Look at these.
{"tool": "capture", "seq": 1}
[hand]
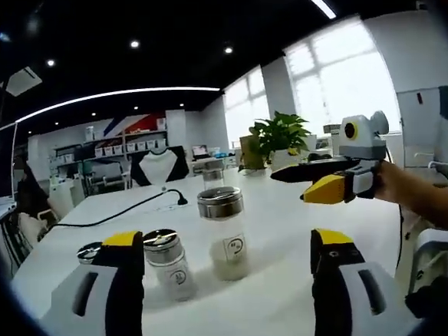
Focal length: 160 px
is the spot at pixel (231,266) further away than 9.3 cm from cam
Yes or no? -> Yes
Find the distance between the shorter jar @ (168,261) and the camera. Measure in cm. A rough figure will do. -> 14
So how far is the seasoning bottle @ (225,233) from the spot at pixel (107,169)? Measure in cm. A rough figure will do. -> 496
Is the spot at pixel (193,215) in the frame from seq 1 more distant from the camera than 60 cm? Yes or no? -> No
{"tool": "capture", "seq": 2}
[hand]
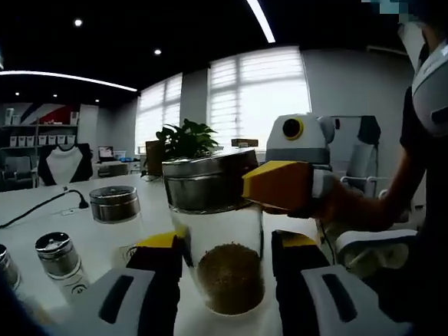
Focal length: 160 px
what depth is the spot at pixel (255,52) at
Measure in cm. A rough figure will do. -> 222
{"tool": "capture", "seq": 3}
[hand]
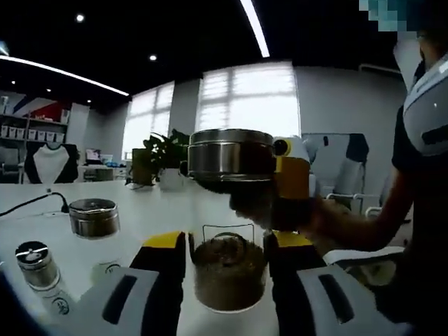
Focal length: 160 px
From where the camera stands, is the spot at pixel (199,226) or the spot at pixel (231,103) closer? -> spot at pixel (199,226)
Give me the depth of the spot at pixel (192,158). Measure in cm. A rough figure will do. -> 9
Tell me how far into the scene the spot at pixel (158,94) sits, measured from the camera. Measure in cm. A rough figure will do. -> 317
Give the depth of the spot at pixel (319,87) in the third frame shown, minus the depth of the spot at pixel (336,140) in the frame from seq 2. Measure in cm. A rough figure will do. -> 31
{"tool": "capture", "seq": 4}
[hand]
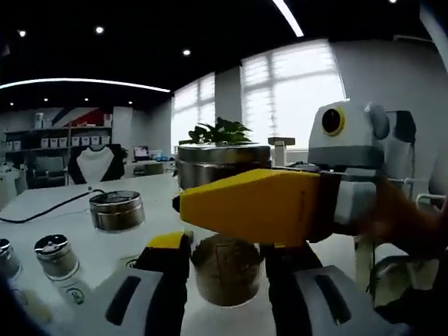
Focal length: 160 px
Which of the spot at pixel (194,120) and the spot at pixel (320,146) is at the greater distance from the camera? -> spot at pixel (194,120)
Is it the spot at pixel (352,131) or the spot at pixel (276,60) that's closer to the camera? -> spot at pixel (352,131)
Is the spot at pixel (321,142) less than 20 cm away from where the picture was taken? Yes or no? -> Yes
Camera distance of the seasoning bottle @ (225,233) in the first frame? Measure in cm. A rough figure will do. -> 17
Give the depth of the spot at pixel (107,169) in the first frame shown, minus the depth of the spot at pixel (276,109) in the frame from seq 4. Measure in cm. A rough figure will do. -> 152
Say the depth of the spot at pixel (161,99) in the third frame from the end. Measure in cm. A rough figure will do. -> 327
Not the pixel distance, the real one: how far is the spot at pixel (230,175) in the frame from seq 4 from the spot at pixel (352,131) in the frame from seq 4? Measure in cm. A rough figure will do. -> 11
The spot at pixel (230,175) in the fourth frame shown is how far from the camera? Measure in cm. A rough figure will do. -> 7
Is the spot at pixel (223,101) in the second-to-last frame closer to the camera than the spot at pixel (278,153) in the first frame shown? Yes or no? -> No
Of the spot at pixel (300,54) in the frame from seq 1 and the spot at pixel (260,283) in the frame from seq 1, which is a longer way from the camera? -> spot at pixel (300,54) in the frame from seq 1
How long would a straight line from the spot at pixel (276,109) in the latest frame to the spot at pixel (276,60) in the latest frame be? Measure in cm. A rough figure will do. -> 88
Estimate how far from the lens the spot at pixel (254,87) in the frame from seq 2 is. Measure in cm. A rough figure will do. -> 232
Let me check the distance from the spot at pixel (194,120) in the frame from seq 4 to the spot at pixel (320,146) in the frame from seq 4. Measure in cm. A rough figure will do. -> 363
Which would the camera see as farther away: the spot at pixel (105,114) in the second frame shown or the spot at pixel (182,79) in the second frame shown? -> spot at pixel (105,114) in the second frame shown
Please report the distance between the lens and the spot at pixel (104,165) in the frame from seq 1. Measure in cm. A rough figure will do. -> 382
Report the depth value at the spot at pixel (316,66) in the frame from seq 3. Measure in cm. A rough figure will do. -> 187
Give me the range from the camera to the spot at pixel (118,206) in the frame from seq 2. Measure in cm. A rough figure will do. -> 12
